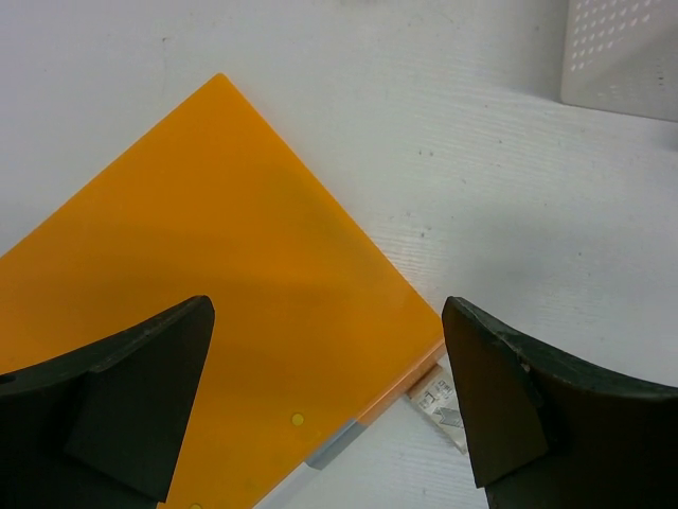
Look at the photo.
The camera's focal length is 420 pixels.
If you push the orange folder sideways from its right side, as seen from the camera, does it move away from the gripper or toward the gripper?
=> away from the gripper
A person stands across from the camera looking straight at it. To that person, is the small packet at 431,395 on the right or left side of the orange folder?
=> left
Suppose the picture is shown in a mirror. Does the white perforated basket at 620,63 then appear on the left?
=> yes
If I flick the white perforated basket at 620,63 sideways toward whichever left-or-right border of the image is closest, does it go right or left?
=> right
